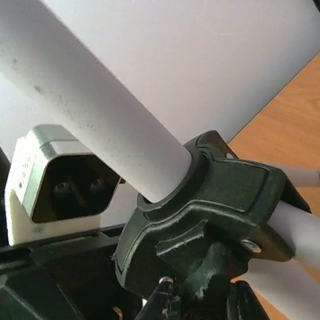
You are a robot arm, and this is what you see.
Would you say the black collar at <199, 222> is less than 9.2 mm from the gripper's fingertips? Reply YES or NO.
NO
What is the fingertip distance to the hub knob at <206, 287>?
around 13 mm
